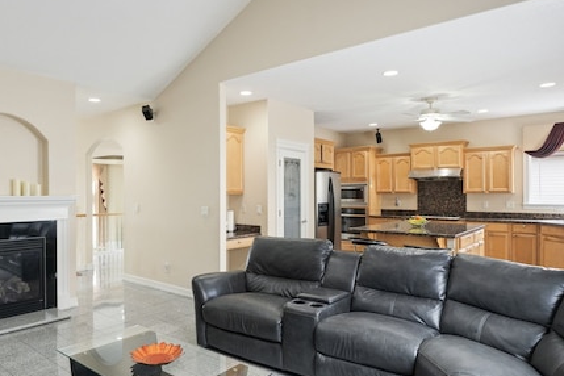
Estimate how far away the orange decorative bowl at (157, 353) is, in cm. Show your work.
Opposite edges: (131, 358), (183, 349)
Physical size ≈ 31.2 cm
Size in the image = √((183 - 131)² + (358 - 349)²) = 53 px
Focal length ≈ 400 px
Distance from the camera = focal length × physical size / size in the image = 400 × 31.2 / 53 = 235.5 cm
